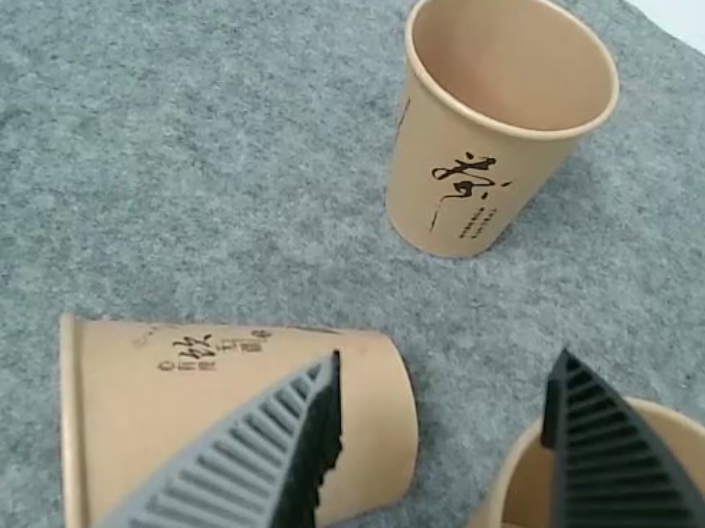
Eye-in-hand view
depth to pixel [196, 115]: 241 millimetres
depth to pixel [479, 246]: 233 millimetres
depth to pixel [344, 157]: 250 millimetres
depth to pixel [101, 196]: 218 millimetres
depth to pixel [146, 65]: 246 millimetres
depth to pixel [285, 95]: 257 millimetres
